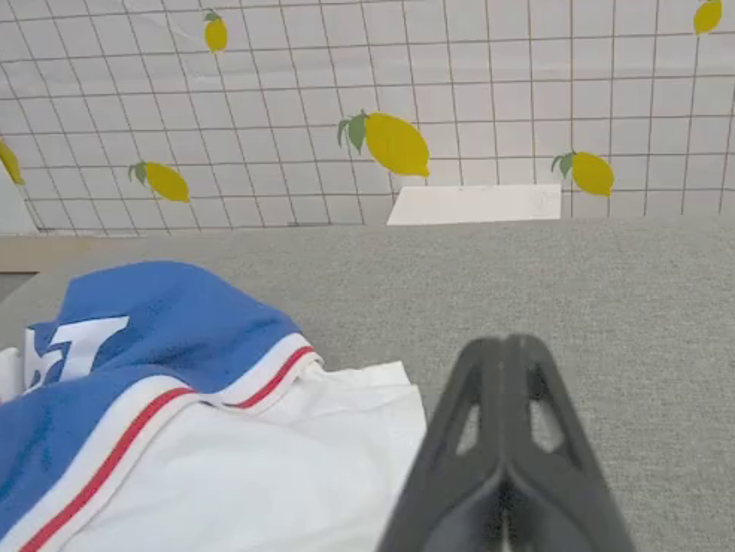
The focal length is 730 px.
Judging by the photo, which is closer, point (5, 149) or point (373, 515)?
point (373, 515)

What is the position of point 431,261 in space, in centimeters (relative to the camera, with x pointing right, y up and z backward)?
(3.7, 0.9, -41.9)

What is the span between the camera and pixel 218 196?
3.528ft

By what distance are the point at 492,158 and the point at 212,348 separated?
69.5cm

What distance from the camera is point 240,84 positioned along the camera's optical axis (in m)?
0.97

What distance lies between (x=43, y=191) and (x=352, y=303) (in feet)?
2.91

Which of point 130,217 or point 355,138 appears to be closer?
point 355,138

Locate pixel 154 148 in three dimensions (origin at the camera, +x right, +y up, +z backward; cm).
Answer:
(-28.8, 17.6, -105.5)

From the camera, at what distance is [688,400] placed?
0.28 m

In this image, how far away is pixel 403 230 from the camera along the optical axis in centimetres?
46.8

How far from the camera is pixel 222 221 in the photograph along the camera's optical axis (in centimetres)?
108.5

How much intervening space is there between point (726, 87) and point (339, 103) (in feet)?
1.58

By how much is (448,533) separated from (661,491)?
211mm

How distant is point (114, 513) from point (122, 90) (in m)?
0.86

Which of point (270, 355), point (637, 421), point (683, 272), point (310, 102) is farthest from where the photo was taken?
point (310, 102)

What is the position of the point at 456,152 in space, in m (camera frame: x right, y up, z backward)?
(0.119, 0.164, -0.954)

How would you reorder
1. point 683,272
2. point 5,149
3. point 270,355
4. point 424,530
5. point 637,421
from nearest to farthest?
point 424,530
point 637,421
point 270,355
point 683,272
point 5,149

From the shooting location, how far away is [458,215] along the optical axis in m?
0.93

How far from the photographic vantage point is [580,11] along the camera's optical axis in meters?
0.82

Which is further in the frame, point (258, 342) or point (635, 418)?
point (258, 342)

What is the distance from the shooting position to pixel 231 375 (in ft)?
1.05

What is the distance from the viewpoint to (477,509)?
7.4 centimetres

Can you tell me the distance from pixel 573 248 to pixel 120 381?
255 mm
